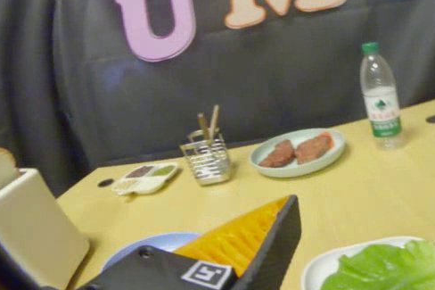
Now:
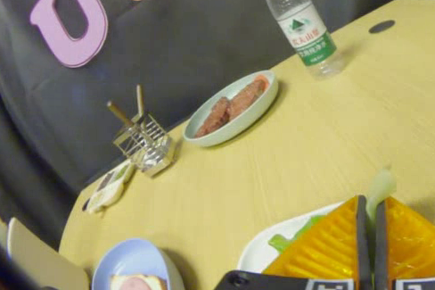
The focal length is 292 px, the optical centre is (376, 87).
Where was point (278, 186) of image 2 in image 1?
[342, 223]
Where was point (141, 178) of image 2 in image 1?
[188, 182]
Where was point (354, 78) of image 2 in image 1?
[412, 156]
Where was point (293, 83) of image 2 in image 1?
[356, 147]
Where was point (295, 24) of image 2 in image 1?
[380, 103]
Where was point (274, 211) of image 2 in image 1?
[337, 239]
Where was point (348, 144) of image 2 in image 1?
[404, 203]
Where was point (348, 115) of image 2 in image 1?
[405, 183]
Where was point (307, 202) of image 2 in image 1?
[368, 237]
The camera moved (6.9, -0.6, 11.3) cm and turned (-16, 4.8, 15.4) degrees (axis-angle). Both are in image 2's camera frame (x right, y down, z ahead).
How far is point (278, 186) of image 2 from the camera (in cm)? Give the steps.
Same point in image 1: (342, 223)
Lens distortion: too large to triangulate
Depth: about 27.6 cm
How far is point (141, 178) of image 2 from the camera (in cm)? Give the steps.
Same point in image 1: (188, 182)
Lens distortion: too large to triangulate
Depth: about 41.9 cm
